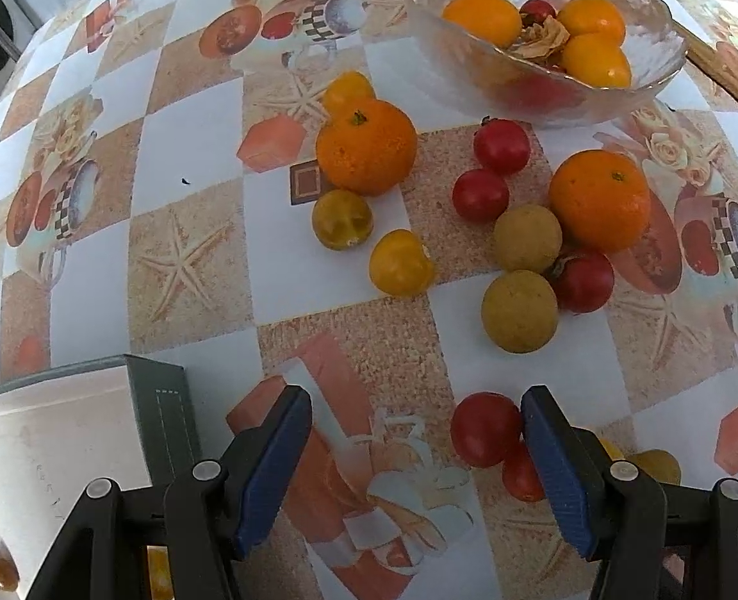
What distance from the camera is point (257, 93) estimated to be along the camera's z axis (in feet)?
0.564

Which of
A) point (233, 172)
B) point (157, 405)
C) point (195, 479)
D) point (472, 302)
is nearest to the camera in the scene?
point (195, 479)

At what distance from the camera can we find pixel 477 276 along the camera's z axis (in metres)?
0.139

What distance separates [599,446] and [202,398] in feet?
0.440

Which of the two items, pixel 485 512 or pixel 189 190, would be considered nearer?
pixel 485 512

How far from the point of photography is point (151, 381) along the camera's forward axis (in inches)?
4.63

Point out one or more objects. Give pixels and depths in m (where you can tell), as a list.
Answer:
- small brownish fruit (4, 572)
- glass bowl (635, 24)
- grey-walled tray (158, 402): 0.117 m

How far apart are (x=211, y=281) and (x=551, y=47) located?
0.570 ft

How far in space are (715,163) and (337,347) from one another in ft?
0.681

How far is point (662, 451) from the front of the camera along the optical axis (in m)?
0.104

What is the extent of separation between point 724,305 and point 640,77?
11.2cm

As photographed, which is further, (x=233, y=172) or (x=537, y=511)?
(x=233, y=172)

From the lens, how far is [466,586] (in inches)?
4.44

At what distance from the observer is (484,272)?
0.139m

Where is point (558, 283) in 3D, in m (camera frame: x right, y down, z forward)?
(0.062, -0.005, 0.120)

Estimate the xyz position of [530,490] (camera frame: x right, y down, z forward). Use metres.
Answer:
(0.050, 0.061, 0.108)

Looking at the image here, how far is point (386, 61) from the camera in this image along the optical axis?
16.8cm

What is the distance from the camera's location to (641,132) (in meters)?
0.145
